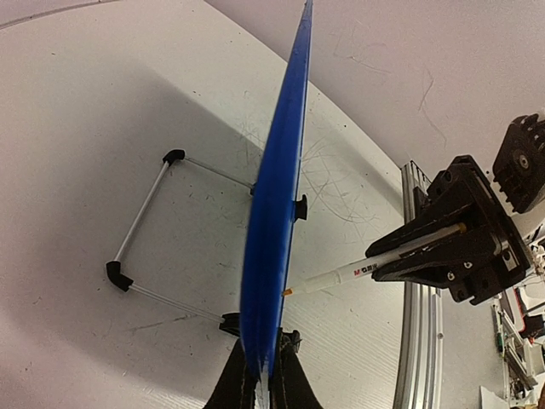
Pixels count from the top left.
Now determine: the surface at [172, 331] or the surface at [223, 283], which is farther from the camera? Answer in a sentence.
Of the surface at [172, 331] and the surface at [223, 283], the camera is farther from the surface at [223, 283].
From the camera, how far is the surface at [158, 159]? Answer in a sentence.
Seen from the camera, the surface at [158, 159] lies at a depth of 287 mm.
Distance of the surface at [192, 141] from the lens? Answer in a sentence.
From the look of it, the surface at [192, 141] is 329 mm from the camera.
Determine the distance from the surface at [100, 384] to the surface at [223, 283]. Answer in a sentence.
A straight line from the surface at [100, 384] to the surface at [223, 283] would be 140 mm long.
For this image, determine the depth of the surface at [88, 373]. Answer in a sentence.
In camera coordinates, the surface at [88, 373] has a depth of 151 mm.
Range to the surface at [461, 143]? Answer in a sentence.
The surface at [461, 143] lies at roughly 627 mm from the camera.
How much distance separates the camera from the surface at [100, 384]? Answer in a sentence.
The surface at [100, 384] appears at a camera distance of 151 mm.
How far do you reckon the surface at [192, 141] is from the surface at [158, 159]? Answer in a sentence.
The vector from the surface at [192, 141] to the surface at [158, 159] has a length of 56 mm.
